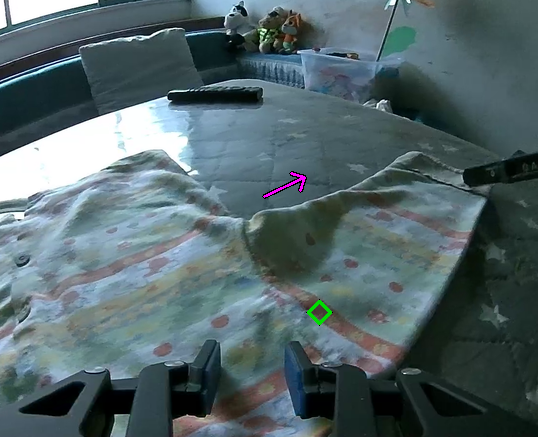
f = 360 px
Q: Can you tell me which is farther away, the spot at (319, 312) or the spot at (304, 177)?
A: The spot at (304, 177) is more distant.
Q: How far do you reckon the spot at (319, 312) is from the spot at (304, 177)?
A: ~17.4 cm
